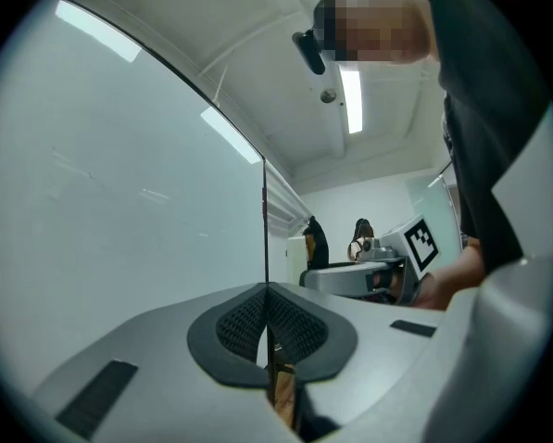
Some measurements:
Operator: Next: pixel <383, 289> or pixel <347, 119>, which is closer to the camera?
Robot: Pixel <383, 289>
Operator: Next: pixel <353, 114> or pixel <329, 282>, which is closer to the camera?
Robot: Pixel <329, 282>
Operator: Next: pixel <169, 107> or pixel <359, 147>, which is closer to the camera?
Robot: Pixel <169, 107>
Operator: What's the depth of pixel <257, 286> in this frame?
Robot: Approx. 10 centimeters
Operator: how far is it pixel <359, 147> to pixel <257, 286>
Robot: Approx. 360 centimeters
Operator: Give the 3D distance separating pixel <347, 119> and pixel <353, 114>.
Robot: Approx. 10 centimeters
